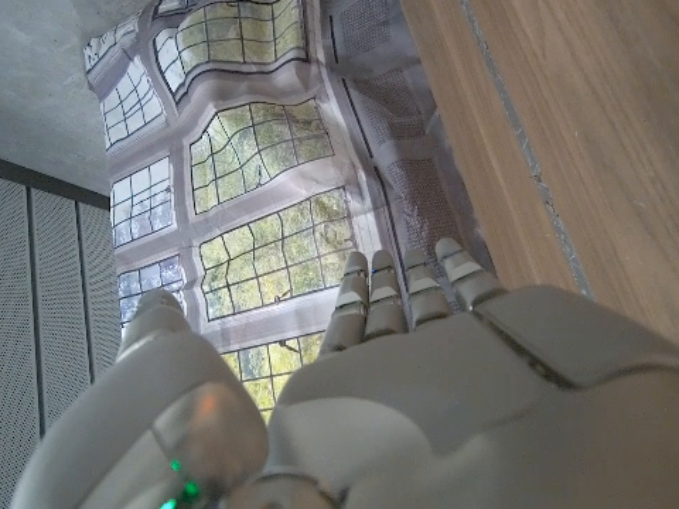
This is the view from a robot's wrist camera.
Q: Report the point-to-point distance between the point at <548, 208> and the point at <116, 340>.
A. 0.682 m B. 1.097 m C. 1.766 m
A: C. 1.766 m
Q: Report the point-to-point distance between the point at <401, 61> and the point at <283, 325>.
A. 0.924 m B. 0.546 m C. 1.563 m
A: B. 0.546 m
Q: Report the point-to-point distance between the point at <3, 291> and the point at <23, 239>.
A. 0.098 m B. 0.045 m C. 0.213 m D. 0.021 m
A: C. 0.213 m
Q: Need depth of the point at <3, 291> from the camera.
A. 1.657 m B. 1.107 m
A: B. 1.107 m
